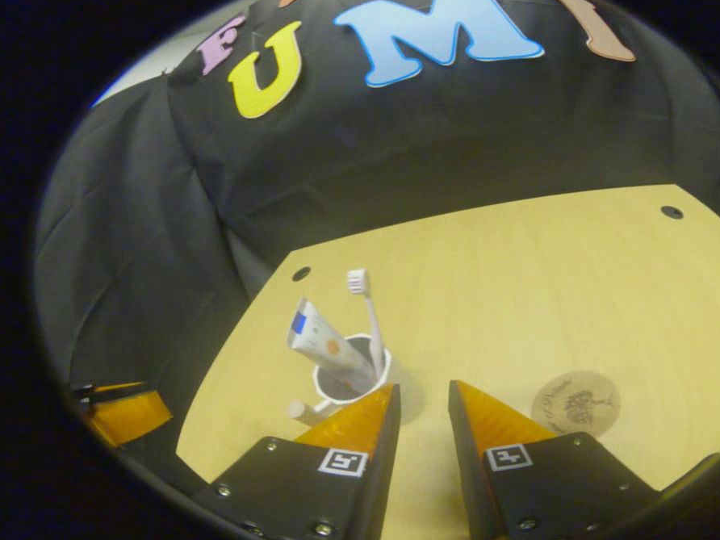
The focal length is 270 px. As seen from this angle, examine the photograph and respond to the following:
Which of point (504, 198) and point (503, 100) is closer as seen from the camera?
point (503, 100)

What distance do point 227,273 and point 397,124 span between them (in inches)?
33.50

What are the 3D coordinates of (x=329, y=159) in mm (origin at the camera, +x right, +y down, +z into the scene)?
(-78, -283, 554)

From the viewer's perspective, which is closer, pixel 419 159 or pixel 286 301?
pixel 419 159

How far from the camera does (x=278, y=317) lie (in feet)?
1.713

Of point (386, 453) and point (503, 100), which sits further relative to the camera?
point (503, 100)

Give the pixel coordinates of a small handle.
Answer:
(303, 408)

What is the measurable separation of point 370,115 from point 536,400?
574 millimetres

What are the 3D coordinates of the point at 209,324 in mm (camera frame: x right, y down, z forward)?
(-588, 213, 879)

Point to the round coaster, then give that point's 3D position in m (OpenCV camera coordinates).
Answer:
(575, 403), at (0.172, 0.123, 0.137)

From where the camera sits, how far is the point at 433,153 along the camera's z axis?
47.3 centimetres

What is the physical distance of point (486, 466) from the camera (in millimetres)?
53

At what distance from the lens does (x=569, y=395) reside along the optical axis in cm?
14.7

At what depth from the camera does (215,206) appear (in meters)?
0.807

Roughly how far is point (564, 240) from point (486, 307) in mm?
202

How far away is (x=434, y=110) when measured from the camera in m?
0.406

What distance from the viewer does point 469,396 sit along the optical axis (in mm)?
110

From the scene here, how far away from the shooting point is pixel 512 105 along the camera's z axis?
13.50 inches

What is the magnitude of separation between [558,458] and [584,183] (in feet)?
1.995
